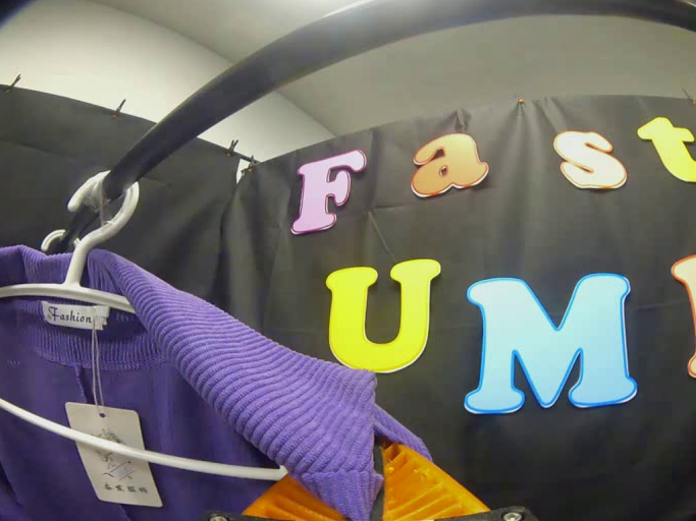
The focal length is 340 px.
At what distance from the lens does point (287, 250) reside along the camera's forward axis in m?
1.050

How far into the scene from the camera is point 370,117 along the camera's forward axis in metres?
2.492

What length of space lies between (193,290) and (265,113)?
5.508 feet

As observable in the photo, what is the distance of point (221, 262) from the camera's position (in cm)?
122.6

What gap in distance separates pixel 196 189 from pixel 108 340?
134.9cm

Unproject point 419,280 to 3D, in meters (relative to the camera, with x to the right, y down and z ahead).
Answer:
(0.166, 0.051, 0.746)

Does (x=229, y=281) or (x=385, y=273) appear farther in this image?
(x=229, y=281)

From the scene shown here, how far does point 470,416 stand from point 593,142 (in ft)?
2.709

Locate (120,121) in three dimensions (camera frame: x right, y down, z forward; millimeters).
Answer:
(-1039, -745, 1095)

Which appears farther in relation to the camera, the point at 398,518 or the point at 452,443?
the point at 452,443

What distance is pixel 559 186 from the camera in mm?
645

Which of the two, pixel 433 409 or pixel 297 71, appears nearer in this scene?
pixel 297 71

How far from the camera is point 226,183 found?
4.694 feet

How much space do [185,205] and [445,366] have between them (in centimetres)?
122.7

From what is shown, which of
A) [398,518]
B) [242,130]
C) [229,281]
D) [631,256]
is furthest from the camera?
[242,130]

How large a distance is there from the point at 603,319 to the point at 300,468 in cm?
64.1

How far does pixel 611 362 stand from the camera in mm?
432

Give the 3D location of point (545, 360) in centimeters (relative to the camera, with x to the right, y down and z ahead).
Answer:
(37.3, 20.9, 50.9)

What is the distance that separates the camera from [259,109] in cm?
210.7

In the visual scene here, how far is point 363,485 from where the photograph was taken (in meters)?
0.077

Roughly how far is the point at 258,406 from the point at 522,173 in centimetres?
83.6

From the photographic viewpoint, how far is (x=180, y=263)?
3.917 ft

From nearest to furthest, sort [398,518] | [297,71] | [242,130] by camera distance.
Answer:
[398,518] < [297,71] < [242,130]
